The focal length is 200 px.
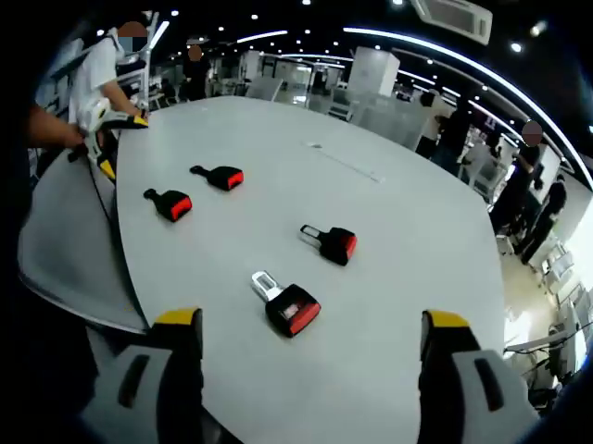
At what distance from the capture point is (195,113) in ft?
2.758

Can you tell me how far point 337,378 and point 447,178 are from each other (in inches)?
39.01

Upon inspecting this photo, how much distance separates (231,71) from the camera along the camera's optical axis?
12.121 feet

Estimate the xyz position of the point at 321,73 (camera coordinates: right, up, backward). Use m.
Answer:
(0.494, 4.151, -4.079)

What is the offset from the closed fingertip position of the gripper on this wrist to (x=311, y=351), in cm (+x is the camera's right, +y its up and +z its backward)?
(0.5, -7.5, -5.9)

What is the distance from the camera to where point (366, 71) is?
10.339 feet

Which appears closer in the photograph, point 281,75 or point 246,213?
point 246,213

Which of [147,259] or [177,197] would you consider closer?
[147,259]

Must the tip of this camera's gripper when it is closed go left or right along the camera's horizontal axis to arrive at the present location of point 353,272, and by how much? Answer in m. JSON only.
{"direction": "right", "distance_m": 0.069}

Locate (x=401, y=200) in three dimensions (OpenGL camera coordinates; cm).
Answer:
(25.6, 7.1, -46.6)

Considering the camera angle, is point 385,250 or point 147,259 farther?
point 385,250

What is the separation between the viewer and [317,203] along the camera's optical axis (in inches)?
14.97

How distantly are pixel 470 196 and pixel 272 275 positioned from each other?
0.998m

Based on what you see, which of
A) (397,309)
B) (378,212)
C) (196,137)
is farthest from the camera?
(196,137)

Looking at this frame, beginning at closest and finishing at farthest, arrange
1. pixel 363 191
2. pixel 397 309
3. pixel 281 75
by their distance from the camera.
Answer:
pixel 397 309
pixel 363 191
pixel 281 75

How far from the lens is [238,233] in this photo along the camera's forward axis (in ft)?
0.950

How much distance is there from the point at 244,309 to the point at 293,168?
360mm

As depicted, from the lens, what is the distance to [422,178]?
64.1cm

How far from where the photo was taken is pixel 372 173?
1.798 ft

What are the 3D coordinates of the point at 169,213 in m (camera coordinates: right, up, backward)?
(-0.222, 0.024, -0.269)

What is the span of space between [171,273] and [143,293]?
5.3 cm

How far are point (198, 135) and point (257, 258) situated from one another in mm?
571

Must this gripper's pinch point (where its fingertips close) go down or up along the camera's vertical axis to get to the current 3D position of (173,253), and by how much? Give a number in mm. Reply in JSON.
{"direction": "up", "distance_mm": 24}

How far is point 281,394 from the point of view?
5.64 inches

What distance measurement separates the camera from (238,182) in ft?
1.241

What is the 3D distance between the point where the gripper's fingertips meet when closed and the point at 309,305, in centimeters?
7.8

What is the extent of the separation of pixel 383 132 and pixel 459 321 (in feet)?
3.882
